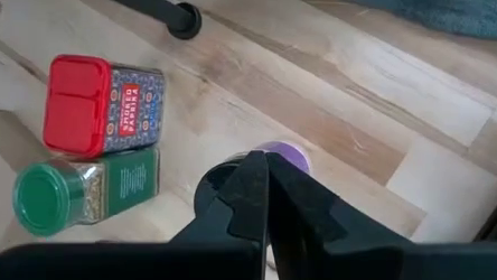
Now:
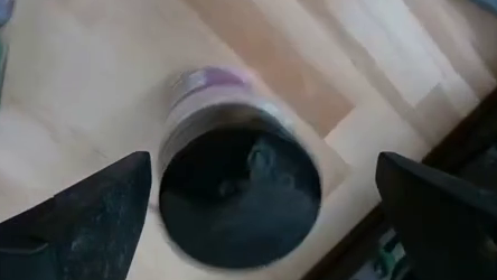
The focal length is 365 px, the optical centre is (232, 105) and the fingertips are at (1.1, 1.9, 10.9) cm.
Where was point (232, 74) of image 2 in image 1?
[293, 146]
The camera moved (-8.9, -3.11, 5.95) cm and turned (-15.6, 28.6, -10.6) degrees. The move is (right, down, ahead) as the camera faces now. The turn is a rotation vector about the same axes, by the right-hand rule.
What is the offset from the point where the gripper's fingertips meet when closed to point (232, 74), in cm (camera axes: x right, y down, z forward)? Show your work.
In image 1: (293, 146)
Lens distortion: small
With the camera's turn undone = (293, 146) rotated by (15.6, -28.6, 10.6) degrees = (106, 37)
Disparity in x = 106 − 232 = -126 px
Pixels from centre = 106 − 232 = -126 px
Depth = (focal length × move right − pixels from centre × move ahead) / disparity = (365 × (-8.9) − (-126) × 5.95) / (-126) = (-3248.5 − (-749.7)) / (-126) = -2498.8 / (-126) = 19.8 cm
Right of the camera = (x − centre x) × depth / focal length = (232 − 232) × 19.8 / 365 = 0.0 cm
Down from the camera = (y − centre y) × depth / focal length = (74 − 105) × 19.8 / 365 = -1.7 cm
Offset = (right, down, depth) − fingertips = (0.0, -1.7, 19.8) − (1.1, 1.9, 10.9) = (-1.1, -3.6, 8.9) cm
Would the fingertips close on that exact spot? no
